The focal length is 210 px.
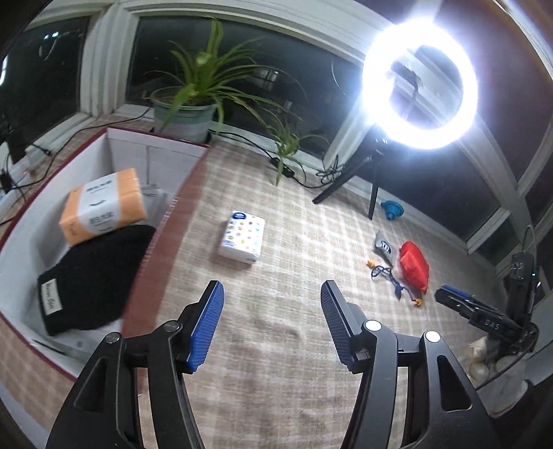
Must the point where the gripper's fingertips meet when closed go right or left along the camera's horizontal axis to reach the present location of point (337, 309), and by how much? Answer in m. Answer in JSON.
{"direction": "right", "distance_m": 0.030}

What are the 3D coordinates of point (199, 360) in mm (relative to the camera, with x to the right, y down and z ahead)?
(-29, 51, 69)

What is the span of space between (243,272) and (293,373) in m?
0.153

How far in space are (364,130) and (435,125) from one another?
0.229 meters

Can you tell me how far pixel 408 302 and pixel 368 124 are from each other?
16.45 inches

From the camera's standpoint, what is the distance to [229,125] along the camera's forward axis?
1.728ft

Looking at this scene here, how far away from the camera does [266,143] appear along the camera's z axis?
1.761 feet

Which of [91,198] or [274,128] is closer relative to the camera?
[91,198]

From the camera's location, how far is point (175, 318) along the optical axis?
0.213 m

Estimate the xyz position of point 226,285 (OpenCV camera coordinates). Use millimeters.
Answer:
(-59, 73, 267)

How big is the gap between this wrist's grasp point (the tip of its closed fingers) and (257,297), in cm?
15.2

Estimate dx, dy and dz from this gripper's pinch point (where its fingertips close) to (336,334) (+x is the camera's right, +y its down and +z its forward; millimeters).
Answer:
(29, 12, -46)

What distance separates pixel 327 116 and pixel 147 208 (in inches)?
18.38

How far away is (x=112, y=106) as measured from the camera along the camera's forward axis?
41.8cm

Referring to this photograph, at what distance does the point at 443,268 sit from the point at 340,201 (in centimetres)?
43.8

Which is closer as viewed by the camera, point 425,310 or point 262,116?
point 425,310

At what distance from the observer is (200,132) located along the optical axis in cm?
39.7

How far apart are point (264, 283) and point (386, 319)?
0.770 ft

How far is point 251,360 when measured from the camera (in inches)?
8.37

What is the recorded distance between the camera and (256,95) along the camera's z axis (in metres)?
0.455

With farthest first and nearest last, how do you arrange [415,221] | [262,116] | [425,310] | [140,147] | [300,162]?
[415,221] → [300,162] → [262,116] → [425,310] → [140,147]

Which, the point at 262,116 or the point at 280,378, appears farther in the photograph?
the point at 262,116

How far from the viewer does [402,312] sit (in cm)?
34.1

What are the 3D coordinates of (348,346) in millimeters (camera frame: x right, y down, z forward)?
(29, 45, 69)

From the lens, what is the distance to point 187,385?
167mm

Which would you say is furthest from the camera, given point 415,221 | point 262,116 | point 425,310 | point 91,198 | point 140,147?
point 415,221

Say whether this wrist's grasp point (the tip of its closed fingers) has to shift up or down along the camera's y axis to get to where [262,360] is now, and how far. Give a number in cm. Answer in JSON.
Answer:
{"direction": "down", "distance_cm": 11.9}
